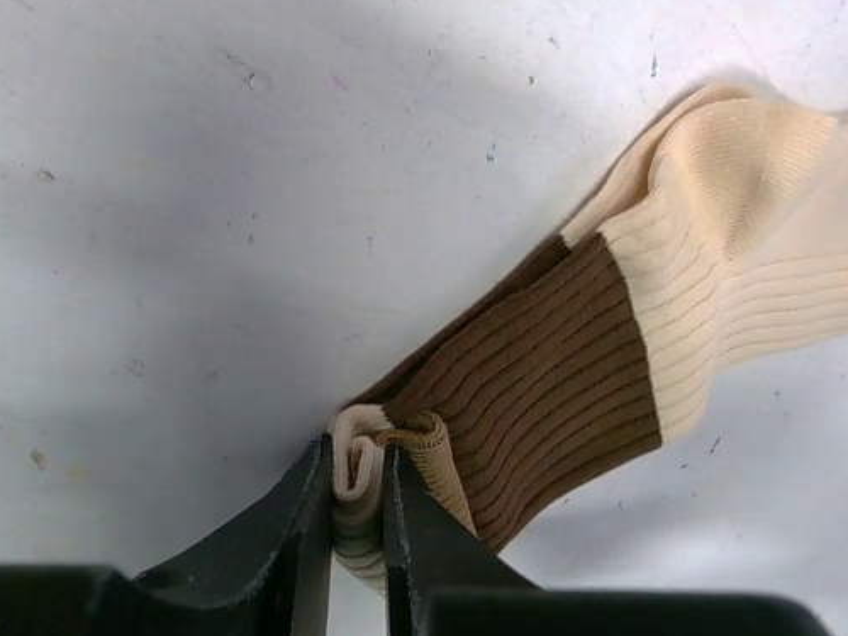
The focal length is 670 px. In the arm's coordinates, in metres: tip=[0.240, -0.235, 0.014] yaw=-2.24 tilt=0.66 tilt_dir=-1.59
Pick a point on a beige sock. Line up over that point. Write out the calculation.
Beige sock: pixel (747, 223)
Spot straight below the gripper: (361, 458)
Offset right in the picture ~ 0.113 m
Offset up in the picture ~ 0.040 m
Picture right, in the arm's axes = (cos(yaw), sin(yaw)) = (cos(-2.24), sin(-2.24)) = (-0.620, -0.784)
Picture up, in the arm's axes = (-sin(yaw), cos(yaw)) = (0.784, -0.620)
Move = offset right * picture right + offset up * picture up = 0.113 * (-0.620, -0.784) + 0.040 * (0.784, -0.620) = (-0.039, -0.113) m
New position = tip + move = (0.240, -0.235) + (-0.039, -0.113) = (0.201, -0.348) m
Distance to move = sqrt((-0.039)**2 + (-0.113)**2) = 0.120 m
Lined up before the move (within 0.02 m)? 0.120 >= 0.02, so no
